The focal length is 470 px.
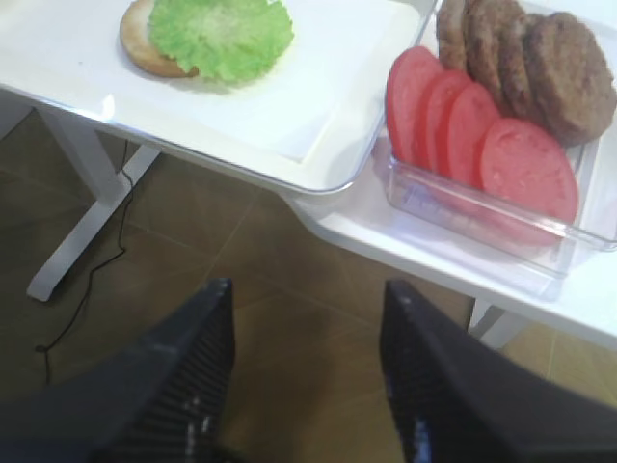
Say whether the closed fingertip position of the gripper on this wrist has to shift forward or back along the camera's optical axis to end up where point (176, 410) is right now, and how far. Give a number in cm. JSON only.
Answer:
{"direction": "back", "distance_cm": 4.9}

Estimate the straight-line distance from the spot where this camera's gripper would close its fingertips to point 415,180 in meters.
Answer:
0.173

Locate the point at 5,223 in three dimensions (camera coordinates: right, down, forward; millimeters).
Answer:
(-786, 16, 1219)

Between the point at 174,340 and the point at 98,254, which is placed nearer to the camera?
the point at 174,340

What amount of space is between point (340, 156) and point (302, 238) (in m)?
0.839

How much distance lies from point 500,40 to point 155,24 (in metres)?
0.261

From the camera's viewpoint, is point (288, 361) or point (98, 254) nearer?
point (288, 361)

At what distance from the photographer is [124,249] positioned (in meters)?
1.154

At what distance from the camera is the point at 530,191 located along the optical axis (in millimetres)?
296

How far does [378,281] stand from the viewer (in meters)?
1.115

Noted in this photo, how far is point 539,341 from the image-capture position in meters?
1.030

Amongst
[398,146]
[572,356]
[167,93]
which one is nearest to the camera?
[398,146]

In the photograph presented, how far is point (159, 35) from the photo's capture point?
0.373m

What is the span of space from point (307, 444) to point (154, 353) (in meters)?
0.965

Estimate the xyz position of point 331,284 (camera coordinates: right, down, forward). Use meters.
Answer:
(0.047, 0.158, 1.108)

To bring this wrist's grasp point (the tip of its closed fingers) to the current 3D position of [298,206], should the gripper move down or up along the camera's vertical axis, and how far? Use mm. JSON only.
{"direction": "up", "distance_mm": 32}

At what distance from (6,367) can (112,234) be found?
0.361m

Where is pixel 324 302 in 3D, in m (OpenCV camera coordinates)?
(0.030, 0.197, 1.085)

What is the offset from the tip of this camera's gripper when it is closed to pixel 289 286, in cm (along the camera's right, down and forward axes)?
(-5.0, 13.9, 98.0)

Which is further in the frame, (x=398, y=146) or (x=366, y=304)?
(x=366, y=304)

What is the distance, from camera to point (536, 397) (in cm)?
6.5

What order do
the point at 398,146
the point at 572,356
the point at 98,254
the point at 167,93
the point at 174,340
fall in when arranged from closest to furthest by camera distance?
the point at 174,340 → the point at 398,146 → the point at 167,93 → the point at 572,356 → the point at 98,254

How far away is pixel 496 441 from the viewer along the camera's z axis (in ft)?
0.174

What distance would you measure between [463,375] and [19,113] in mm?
1627

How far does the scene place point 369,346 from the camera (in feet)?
3.396

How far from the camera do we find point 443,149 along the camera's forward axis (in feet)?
0.888

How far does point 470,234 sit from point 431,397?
23.7cm
